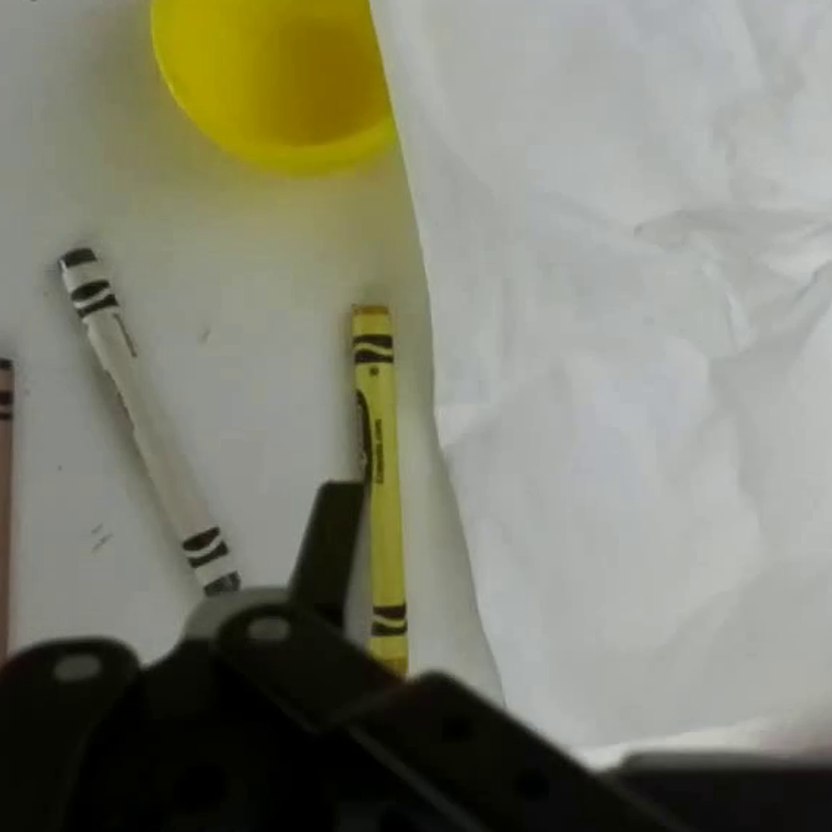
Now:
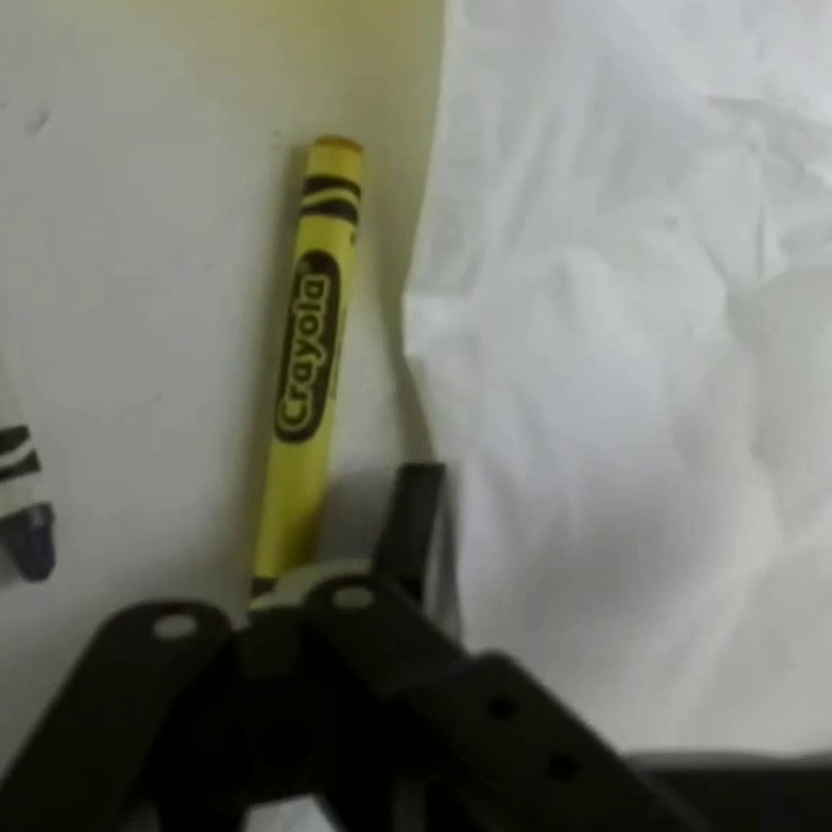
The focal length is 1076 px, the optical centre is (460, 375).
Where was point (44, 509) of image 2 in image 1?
[233, 576]
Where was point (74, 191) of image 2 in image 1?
[224, 378]
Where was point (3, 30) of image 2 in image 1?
[174, 286]
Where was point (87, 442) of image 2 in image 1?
[256, 531]
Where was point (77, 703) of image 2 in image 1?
on the gripper
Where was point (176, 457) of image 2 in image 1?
hidden
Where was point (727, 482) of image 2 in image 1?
[714, 508]
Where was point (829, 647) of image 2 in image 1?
[812, 629]
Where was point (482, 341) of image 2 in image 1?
[504, 430]
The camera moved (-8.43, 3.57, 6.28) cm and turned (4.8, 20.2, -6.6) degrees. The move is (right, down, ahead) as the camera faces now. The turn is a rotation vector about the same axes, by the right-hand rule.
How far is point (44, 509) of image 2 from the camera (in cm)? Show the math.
Match in image 1: (233, 576)
Lens distortion: small
With the camera's turn undone = (233, 576) rotated by (-4.8, -20.2, 6.6) degrees = (-258, 655)
Parallax in x = -258 - 44 = -302 px
Pixels from centre = -258 - 460 = -718 px
Depth = (focal length × move right - pixels from centre × move ahead) / parallax = (1076 × (-8.43) - (-718) × 6.28) / (-302) = (-9070.68 - (-4509.04)) / (-302) = -4561.64 / (-302) = 15.1 cm
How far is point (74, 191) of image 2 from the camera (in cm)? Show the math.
Match in image 1: (224, 378)
Lens distortion: small
With the camera's turn undone = (224, 378) rotated by (-4.8, -20.2, 6.6) degrees = (-232, 421)
Parallax in x = -232 - 74 = -306 px
Pixels from centre = -232 - 460 = -692 px
Depth = (focal length × move right - pixels from centre × move ahead) / parallax = (1076 × (-8.43) - (-692) × 6.28) / (-306) = (-9070.68 - (-4345.76)) / (-306) = -4724.92 / (-306) = 15.4 cm
